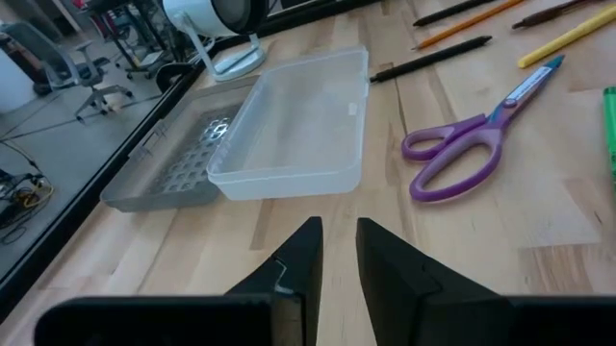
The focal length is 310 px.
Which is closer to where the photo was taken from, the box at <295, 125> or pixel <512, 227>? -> pixel <512, 227>
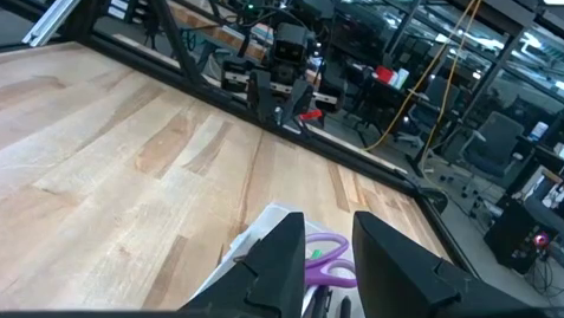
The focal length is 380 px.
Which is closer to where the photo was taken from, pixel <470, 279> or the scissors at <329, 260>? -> pixel <470, 279>
